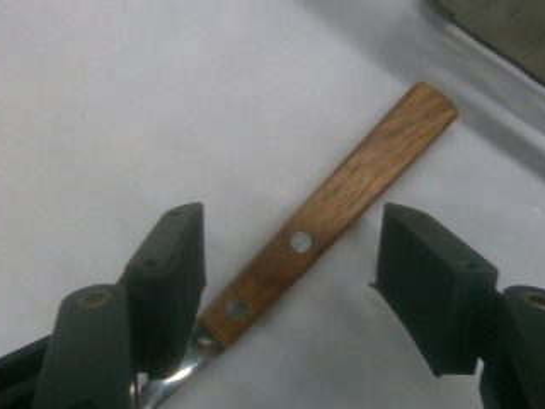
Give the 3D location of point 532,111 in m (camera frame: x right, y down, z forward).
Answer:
(0.082, -0.029, 0.119)

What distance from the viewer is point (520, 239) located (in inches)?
4.62

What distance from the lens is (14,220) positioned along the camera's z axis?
125mm

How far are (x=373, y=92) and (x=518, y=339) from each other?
0.284ft

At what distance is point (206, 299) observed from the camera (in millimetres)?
120

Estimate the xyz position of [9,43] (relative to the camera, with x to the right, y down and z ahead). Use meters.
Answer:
(-0.095, -0.058, 0.128)

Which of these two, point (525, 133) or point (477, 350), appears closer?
point (477, 350)

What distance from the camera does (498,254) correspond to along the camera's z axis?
0.385 ft

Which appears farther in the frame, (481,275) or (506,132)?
(506,132)

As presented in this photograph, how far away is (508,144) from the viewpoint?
0.119 m

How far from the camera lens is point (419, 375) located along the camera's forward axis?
11.6 cm

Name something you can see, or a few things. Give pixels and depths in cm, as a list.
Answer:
- wooden handle (341, 205): 10.9 cm

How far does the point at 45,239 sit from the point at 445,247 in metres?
0.123

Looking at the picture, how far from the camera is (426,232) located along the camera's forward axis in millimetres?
80

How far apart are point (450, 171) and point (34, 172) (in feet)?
0.458

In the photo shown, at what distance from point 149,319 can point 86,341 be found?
0.015 m

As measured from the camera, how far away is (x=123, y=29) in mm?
127
